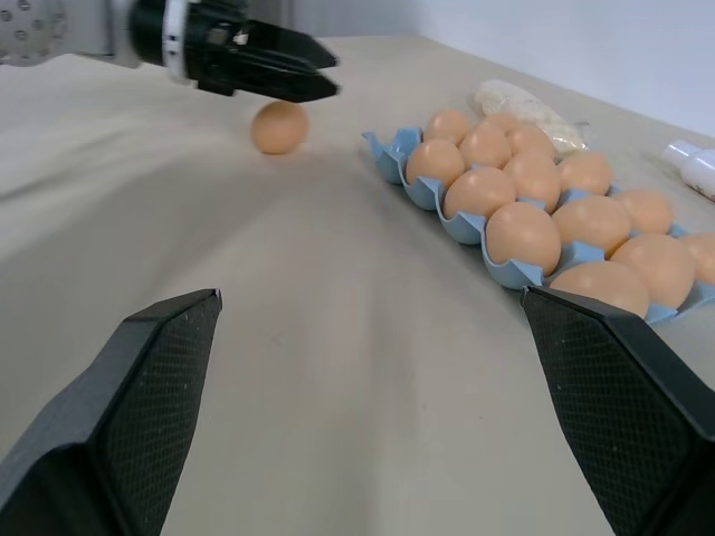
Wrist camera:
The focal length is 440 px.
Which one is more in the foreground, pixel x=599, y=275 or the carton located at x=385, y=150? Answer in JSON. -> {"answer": "pixel x=599, y=275"}
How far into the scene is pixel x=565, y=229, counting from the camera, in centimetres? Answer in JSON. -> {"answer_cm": 29}
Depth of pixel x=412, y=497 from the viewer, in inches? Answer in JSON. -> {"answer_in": 7}
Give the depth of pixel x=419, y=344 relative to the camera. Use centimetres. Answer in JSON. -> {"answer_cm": 23}
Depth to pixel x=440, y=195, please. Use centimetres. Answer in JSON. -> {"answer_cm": 32}
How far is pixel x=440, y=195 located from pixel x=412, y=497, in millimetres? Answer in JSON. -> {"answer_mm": 212}
